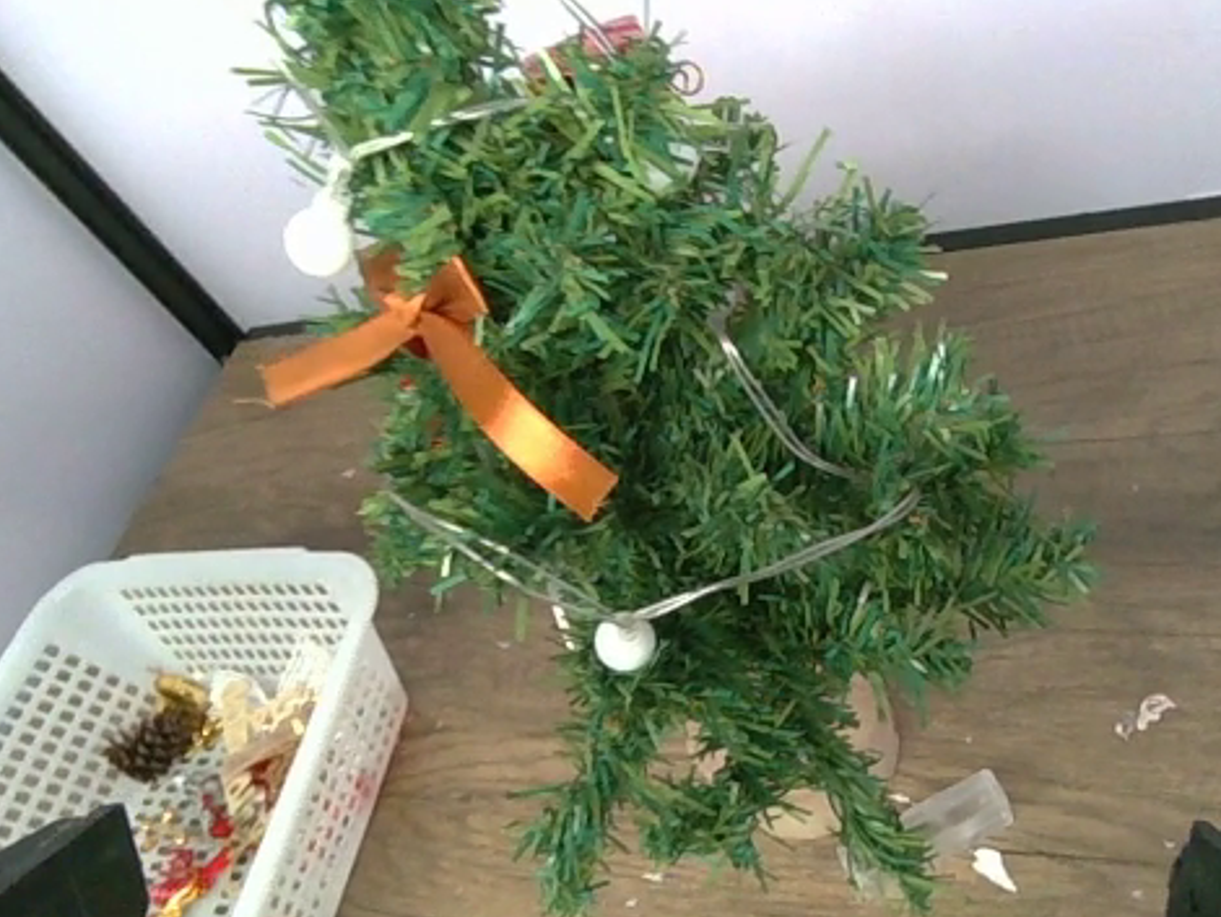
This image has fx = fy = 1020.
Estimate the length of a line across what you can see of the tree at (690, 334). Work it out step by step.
Actual size ≈ 15.7 cm
Edge pixels: (388, 485), (920, 221)
Apparent size = sqrt((920 - 388)^2 + (485 - 221)^2) = 594 px
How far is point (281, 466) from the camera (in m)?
0.807
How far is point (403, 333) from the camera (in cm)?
24.7
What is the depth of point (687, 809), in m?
0.292
